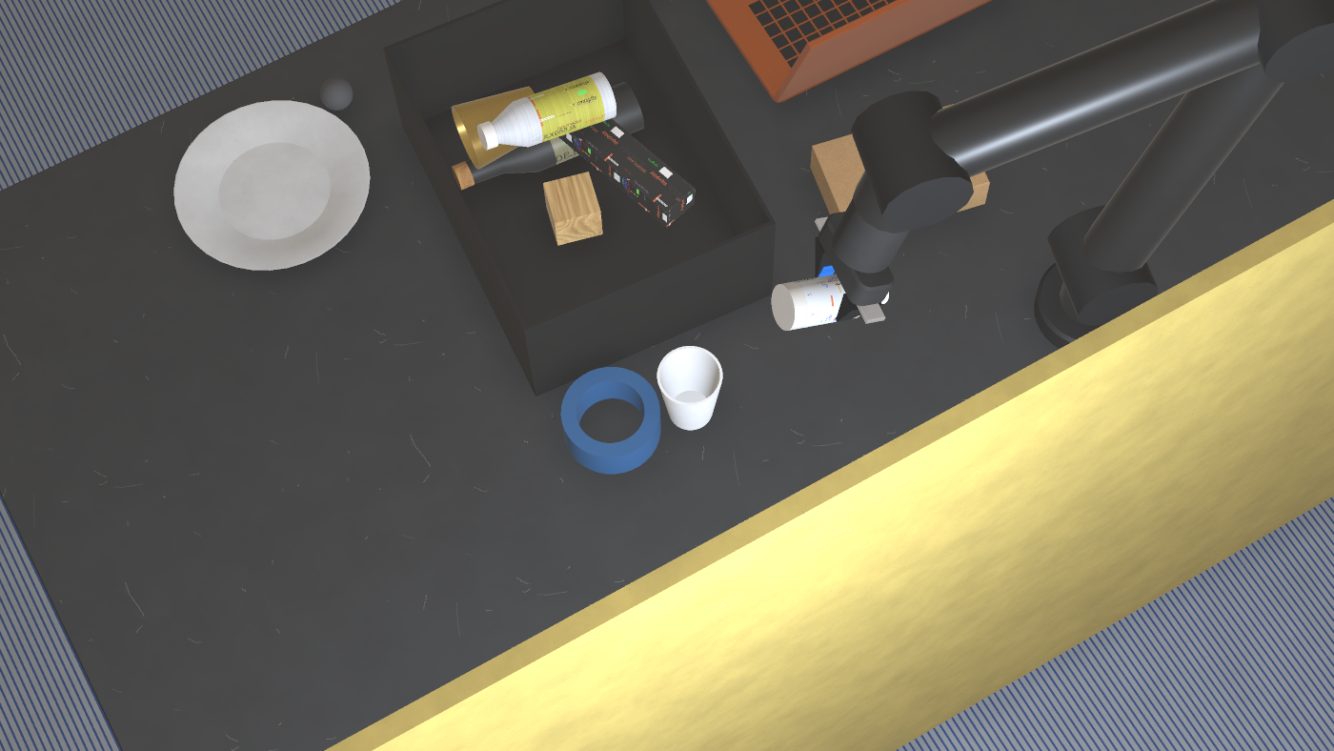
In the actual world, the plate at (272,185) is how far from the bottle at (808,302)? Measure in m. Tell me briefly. Looks like 0.72 meters.
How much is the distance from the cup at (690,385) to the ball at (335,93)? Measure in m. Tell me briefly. They're about 0.57 meters apart.
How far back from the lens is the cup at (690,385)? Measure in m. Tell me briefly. The cup at (690,385) sits about 2.42 meters away.
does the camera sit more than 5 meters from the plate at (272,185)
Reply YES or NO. NO.
